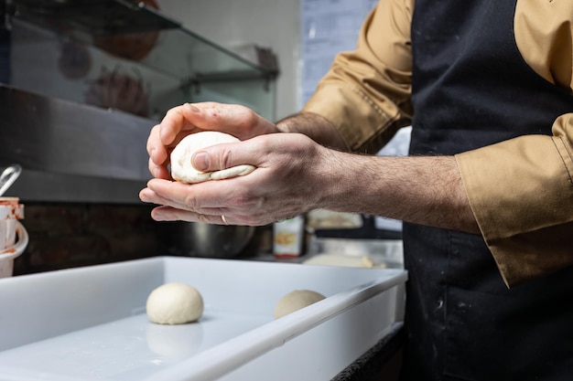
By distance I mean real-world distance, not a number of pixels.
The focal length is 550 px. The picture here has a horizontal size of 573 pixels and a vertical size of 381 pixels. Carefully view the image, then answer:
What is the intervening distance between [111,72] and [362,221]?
111 centimetres

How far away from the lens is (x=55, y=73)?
172cm

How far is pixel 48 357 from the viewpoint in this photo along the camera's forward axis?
2.62ft

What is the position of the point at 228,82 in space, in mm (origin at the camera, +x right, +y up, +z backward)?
(-275, 511, -2592)

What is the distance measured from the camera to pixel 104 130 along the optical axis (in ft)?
4.50

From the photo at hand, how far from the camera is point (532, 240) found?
2.56 feet

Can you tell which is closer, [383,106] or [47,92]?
[383,106]

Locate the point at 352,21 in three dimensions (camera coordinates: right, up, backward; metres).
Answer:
(0.31, 0.80, -2.58)

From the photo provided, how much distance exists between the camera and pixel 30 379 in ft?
1.40

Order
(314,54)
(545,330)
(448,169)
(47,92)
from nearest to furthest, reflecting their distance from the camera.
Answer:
1. (448,169)
2. (545,330)
3. (47,92)
4. (314,54)

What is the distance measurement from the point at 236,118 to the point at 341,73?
0.52 m

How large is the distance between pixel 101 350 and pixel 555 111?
83 centimetres

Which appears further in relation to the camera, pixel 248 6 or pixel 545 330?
pixel 248 6

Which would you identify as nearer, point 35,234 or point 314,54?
point 35,234

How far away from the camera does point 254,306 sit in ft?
3.76

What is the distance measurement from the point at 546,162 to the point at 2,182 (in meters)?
0.96

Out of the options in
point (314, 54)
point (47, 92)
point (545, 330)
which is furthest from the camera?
point (314, 54)

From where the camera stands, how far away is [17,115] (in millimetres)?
1145

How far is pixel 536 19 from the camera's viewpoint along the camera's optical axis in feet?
2.85

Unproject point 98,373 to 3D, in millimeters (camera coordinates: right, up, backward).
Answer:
(-250, -243, -728)

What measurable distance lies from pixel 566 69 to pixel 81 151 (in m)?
1.04

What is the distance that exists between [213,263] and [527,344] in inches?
25.1

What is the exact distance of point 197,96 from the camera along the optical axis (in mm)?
2416
